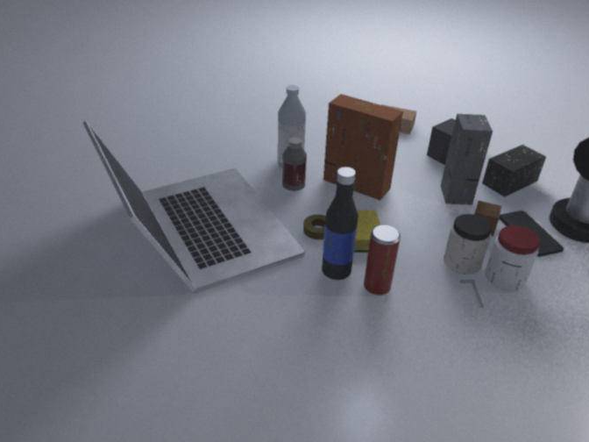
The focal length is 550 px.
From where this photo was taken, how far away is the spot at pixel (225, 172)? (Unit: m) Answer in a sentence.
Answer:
It's 1.354 m away.
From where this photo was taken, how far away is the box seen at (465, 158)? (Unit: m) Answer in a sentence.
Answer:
It's 1.218 m away.
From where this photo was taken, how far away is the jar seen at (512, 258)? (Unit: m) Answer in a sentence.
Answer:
It's 1.019 m away.
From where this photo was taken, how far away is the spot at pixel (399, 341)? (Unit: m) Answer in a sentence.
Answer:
It's 0.964 m away.
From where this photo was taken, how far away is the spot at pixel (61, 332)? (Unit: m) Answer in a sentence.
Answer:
It's 0.957 m away.
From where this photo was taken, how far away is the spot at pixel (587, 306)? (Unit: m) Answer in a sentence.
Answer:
It's 1.045 m away.
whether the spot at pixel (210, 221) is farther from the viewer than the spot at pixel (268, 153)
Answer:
No
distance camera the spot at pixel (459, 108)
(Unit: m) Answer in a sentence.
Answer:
The camera is 1.696 m from the spot at pixel (459, 108).
